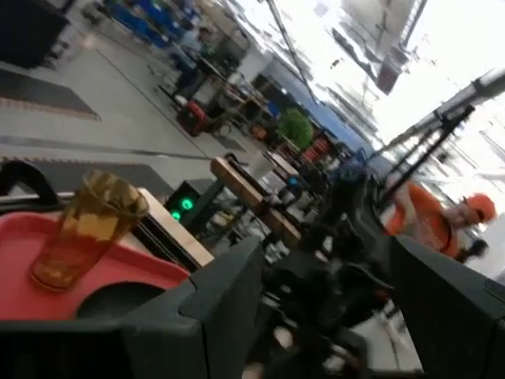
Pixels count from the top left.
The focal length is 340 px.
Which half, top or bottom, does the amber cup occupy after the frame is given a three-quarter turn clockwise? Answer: Bottom
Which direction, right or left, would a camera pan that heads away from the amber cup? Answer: Right
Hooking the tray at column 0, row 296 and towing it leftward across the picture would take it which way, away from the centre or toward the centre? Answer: Away from the centre
